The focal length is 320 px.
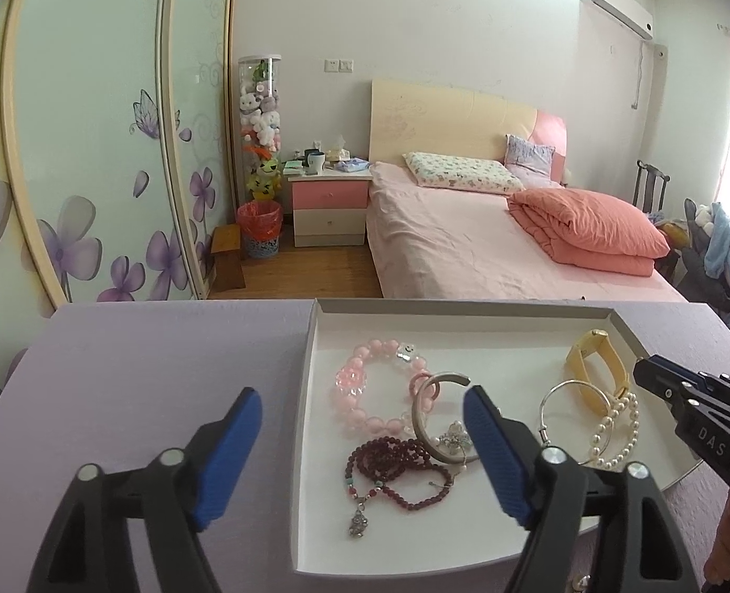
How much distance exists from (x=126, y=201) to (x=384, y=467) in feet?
3.576

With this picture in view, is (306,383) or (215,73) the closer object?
(306,383)

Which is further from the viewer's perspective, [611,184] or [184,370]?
[611,184]

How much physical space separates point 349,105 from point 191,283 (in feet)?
4.609

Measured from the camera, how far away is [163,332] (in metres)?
0.266

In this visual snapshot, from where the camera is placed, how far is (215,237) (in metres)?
1.548

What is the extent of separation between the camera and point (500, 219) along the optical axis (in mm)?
1386

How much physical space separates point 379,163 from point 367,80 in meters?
0.569

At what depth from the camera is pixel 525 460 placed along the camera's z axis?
0.217 ft

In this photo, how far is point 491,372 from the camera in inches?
9.82

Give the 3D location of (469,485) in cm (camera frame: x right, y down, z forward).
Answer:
(6.7, 11.9, 17.1)

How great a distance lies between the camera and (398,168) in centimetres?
188.6

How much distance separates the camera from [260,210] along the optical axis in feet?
5.896

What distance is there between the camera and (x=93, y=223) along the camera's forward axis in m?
0.638

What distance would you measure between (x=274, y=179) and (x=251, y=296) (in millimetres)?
747

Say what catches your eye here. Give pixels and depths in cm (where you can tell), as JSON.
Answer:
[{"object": "white pearl strand", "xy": [616, 430]}, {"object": "silver cuff", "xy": [425, 419], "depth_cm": 21.0}, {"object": "small pearl earring", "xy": [580, 582]}, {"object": "thin silver bangle", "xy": [569, 388]}, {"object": "pink bed", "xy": [496, 241], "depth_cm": 118.5}, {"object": "pink bead bracelet", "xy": [359, 382]}]

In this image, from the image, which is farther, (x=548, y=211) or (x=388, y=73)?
(x=388, y=73)

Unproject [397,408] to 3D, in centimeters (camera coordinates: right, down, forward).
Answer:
(2.3, 7.9, 21.7)
